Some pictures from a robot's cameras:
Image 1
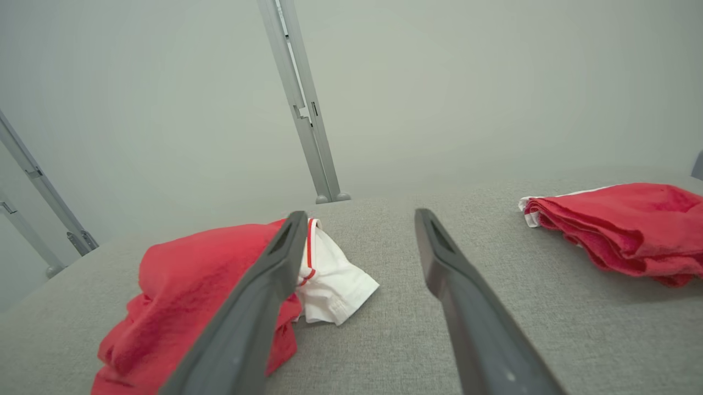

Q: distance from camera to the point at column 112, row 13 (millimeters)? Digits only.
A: 643
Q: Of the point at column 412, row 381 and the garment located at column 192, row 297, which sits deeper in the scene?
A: point at column 412, row 381
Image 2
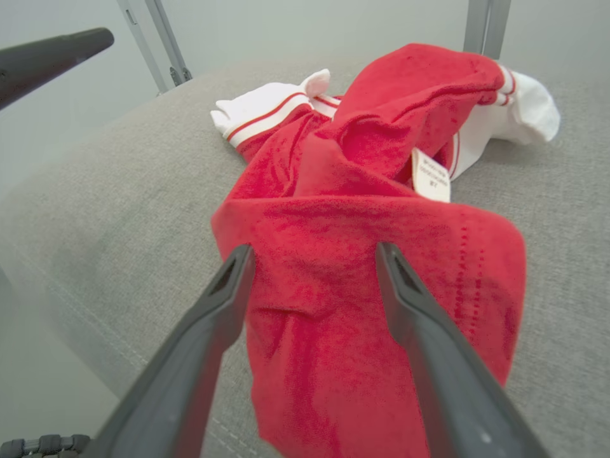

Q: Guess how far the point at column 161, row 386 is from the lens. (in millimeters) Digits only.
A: 61
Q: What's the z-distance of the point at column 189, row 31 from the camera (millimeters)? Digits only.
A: 1052
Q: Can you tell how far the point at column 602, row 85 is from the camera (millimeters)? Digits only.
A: 254
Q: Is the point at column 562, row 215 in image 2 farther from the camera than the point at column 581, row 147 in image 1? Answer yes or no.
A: no
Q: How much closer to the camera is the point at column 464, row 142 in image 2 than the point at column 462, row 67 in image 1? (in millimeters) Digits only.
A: 415
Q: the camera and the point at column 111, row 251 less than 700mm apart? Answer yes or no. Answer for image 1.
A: yes
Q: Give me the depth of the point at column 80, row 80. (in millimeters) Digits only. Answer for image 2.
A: 759
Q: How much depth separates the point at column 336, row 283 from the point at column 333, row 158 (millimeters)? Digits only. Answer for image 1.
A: 511
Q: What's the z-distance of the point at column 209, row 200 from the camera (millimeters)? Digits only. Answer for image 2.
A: 244
